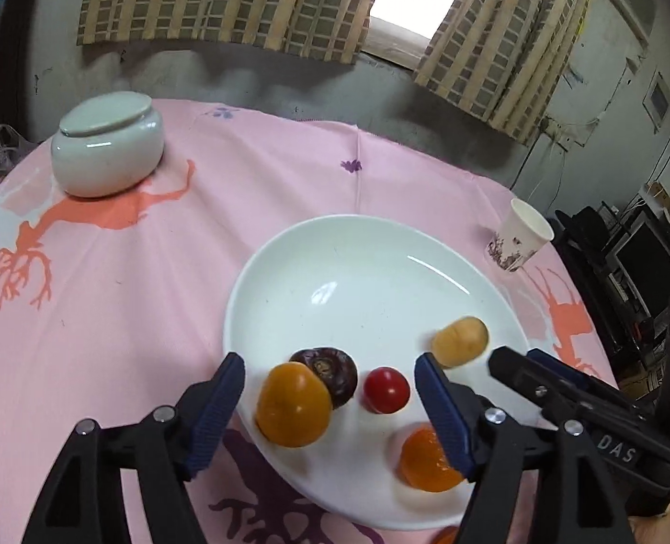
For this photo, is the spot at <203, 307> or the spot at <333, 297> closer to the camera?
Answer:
The spot at <203, 307>
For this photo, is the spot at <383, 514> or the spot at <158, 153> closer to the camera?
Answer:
The spot at <383, 514>
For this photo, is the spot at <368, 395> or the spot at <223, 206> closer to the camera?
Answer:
The spot at <368, 395>
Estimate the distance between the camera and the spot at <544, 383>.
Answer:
10 centimeters
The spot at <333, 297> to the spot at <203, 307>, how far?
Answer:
10 centimeters
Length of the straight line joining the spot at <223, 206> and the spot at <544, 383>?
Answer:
28 centimeters
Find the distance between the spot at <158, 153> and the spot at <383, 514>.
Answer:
36 centimeters
